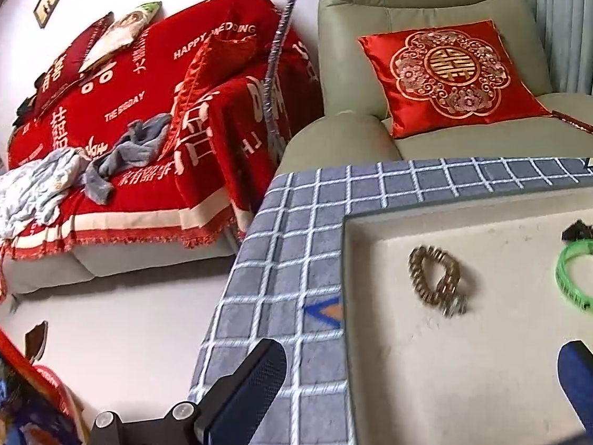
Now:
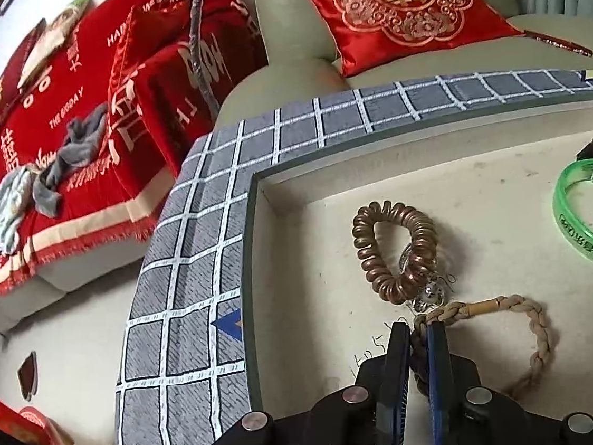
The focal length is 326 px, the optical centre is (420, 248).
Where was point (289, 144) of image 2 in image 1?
[359, 196]
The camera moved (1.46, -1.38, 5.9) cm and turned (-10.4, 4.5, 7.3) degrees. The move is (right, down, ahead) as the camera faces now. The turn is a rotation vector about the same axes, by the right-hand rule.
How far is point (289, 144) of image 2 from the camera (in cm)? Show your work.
In image 1: (359, 196)
Lens distortion: too large to triangulate
Depth ~ 24.5 cm
